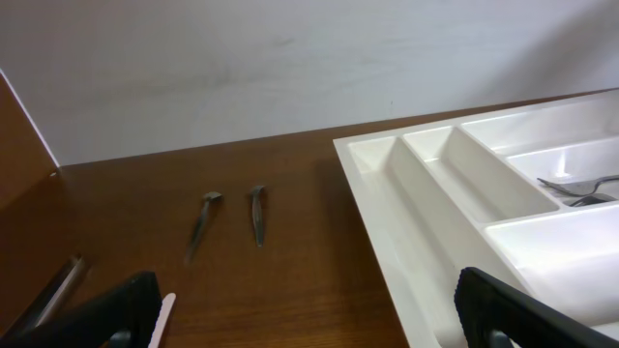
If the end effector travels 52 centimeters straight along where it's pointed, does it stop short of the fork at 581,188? nope
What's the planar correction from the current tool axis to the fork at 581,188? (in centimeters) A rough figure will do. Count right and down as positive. (+31, +10)
